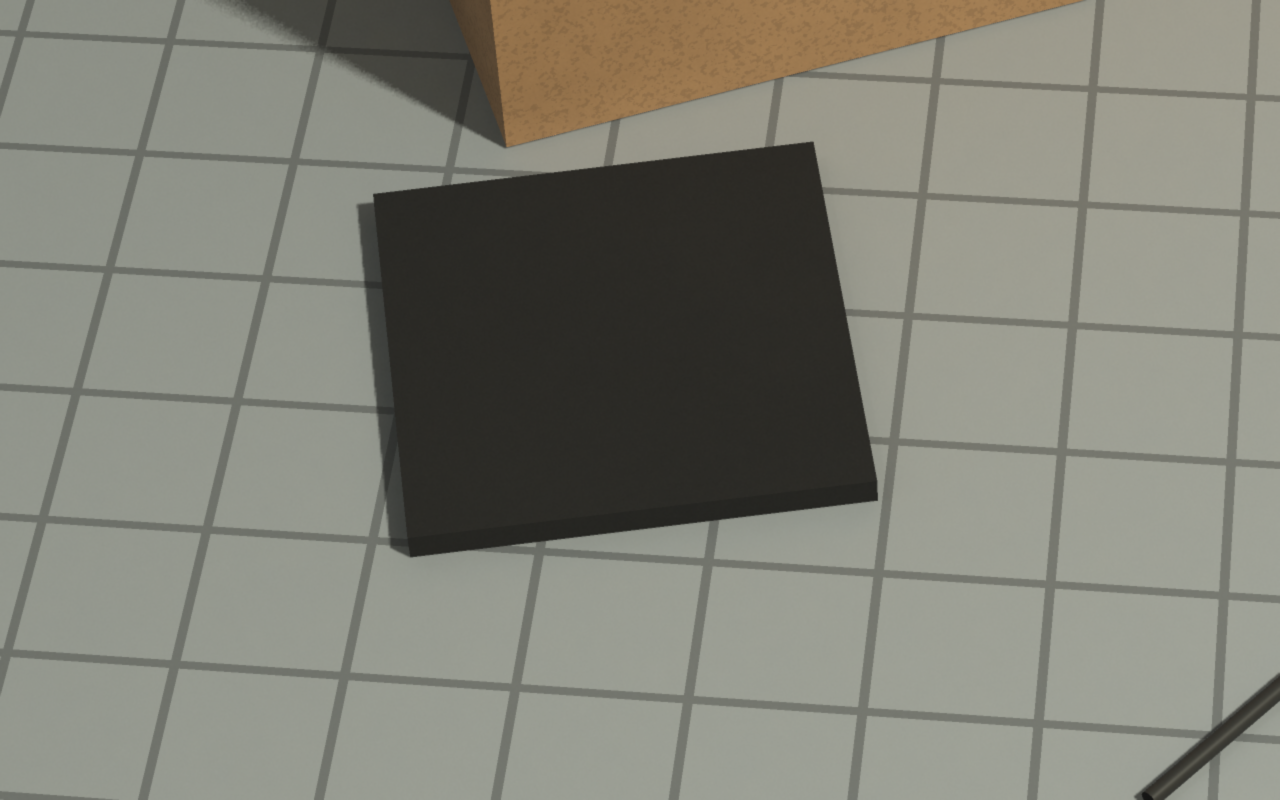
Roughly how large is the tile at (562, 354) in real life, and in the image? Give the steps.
Actual size ≈ 10.6 cm
Endpoints: (391, 375), (846, 320)
Size in the image = sqrt((846 - 391)^2 + (375 - 320)^2) = 458 px
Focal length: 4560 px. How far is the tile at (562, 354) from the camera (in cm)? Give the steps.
Distance = focal length * actual size / size in the image = 4560 * 10.6 / 458 = 105.5 cm
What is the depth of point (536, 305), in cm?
106.6
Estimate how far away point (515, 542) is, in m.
1.028
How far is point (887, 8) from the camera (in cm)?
111.1
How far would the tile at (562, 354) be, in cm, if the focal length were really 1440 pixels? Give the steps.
Distance = focal length * actual size / size in the image = 1440 * 10.6 / 458 = 33.3 cm
